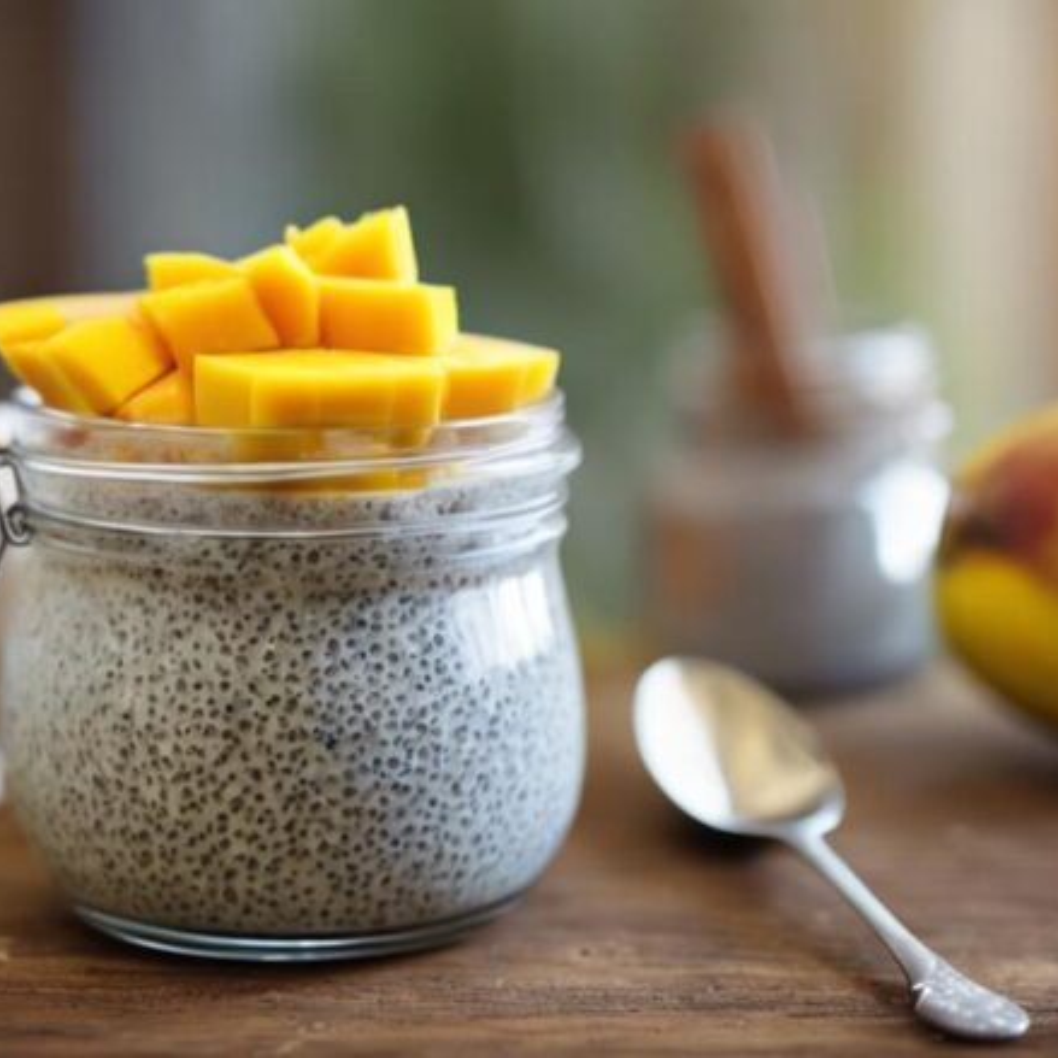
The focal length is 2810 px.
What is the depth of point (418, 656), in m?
0.426
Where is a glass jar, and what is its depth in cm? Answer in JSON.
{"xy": [287, 678], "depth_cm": 42.0}
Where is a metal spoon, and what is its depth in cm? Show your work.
Position in the image: (791, 808)
Edges: (651, 668), (998, 1035)
Size in pixels = √((998 - 651)² + (1035 - 668)²) = 505 px
True size ≈ 9.2 cm
Depth = focal length × true size / size in pixels = 2810 × 9.2 / 505 = 51.2 cm
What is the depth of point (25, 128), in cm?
73.5
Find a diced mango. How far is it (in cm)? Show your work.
Position in the image: (316, 389)
Edges: (194, 391), (442, 389)
Size in pixels = √((442 - 194)² + (391 - 389)²) = 248 px
True size ≈ 3.7 cm
Depth = focal length × true size / size in pixels = 2810 × 3.7 / 248 = 41.9 cm
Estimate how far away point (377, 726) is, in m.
0.422
